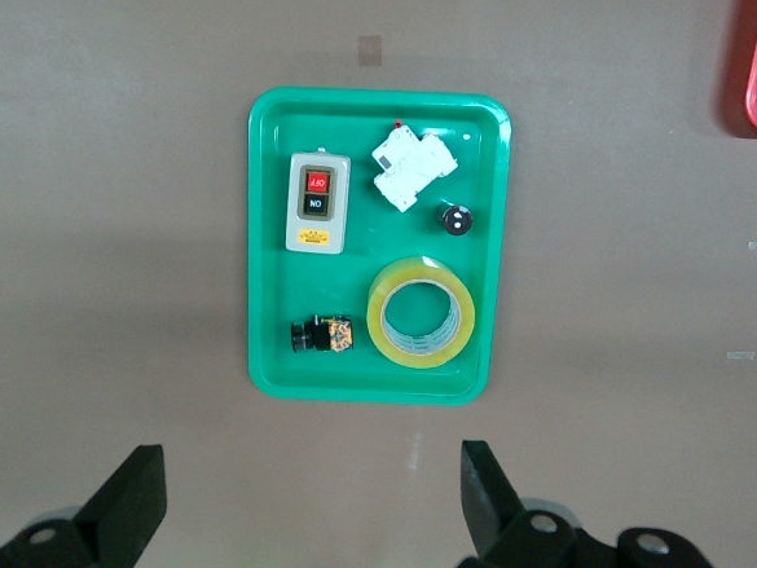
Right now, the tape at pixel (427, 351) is 37.9 cm from the gripper tips.
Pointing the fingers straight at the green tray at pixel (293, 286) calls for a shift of 5.1 cm left and 0.1 cm up.
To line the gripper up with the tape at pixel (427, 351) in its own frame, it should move 9.5 cm right and 6.3 cm down.
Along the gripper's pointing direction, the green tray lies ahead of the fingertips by 39.9 cm.
